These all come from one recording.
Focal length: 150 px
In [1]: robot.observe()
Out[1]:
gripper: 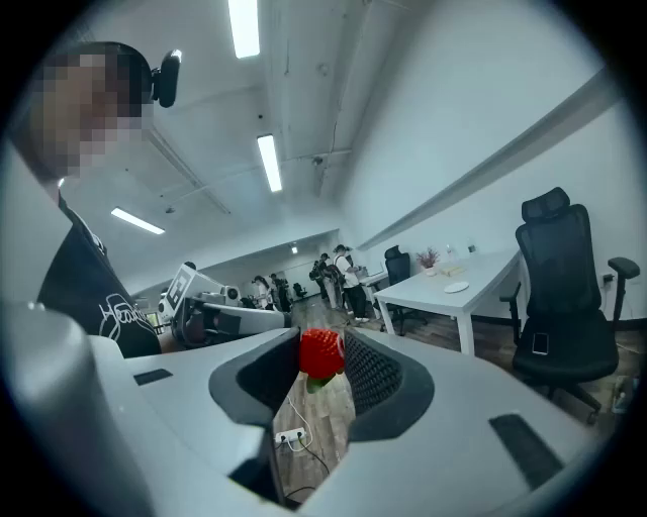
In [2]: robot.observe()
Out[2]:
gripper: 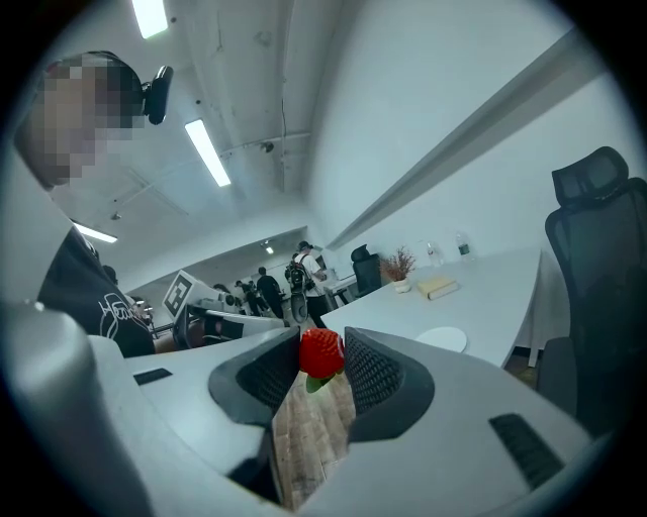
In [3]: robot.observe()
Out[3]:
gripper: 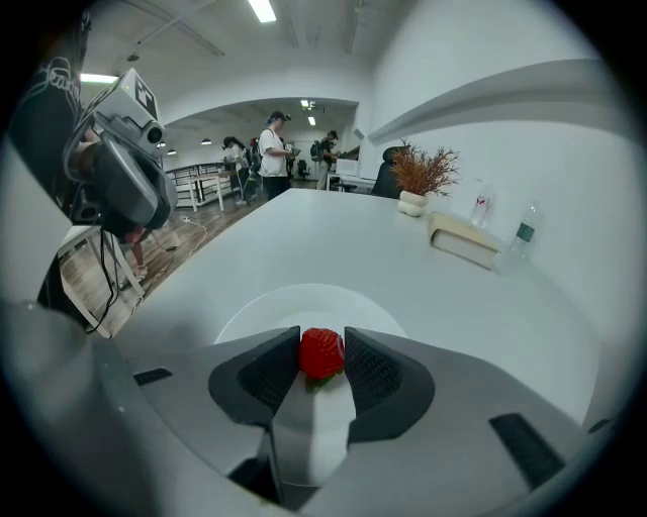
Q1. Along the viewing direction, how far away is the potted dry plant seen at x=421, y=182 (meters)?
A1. 0.44 m

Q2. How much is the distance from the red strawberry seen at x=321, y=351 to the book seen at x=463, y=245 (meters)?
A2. 0.35 m

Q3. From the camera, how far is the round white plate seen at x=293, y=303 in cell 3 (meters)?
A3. 0.14 m

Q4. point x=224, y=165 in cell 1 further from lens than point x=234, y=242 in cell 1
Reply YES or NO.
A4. NO

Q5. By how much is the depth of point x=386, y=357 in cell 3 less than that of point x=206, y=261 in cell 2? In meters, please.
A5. 2.91 m

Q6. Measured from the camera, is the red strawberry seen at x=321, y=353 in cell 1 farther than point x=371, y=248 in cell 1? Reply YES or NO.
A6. NO

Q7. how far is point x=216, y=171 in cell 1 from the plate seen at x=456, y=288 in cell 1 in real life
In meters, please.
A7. 3.58 m

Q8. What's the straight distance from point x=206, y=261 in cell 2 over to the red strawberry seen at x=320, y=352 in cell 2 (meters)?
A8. 3.93 m

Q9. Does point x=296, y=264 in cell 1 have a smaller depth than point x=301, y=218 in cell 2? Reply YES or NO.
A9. NO

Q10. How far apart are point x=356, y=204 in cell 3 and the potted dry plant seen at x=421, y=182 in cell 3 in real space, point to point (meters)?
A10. 0.24 m

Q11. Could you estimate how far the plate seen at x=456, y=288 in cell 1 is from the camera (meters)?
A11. 0.72 m

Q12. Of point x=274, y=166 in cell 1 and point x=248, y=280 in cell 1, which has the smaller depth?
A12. point x=274, y=166 in cell 1

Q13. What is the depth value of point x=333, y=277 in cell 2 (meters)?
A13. 2.81 m

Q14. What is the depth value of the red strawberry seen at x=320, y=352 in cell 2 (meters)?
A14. 0.09 m

